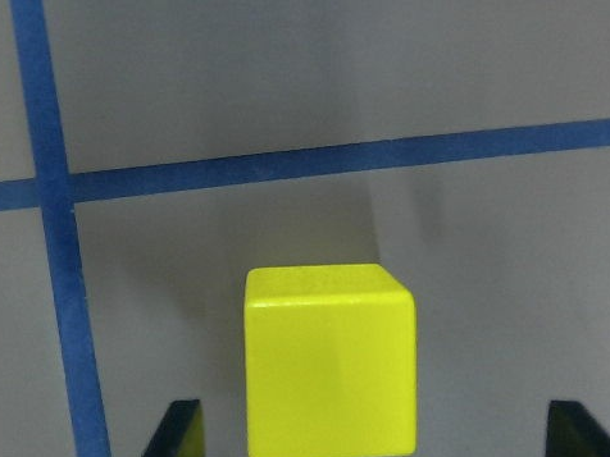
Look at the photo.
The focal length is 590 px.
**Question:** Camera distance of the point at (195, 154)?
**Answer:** 7.8 inches

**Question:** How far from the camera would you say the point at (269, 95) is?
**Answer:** 7.8 inches

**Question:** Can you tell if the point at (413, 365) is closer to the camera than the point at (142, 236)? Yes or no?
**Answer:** yes

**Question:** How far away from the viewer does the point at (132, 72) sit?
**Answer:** 7.7 inches

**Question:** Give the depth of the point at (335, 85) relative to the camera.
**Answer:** 7.9 inches

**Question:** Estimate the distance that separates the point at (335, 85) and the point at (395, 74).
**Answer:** 0.8 inches

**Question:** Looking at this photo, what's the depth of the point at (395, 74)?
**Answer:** 7.9 inches

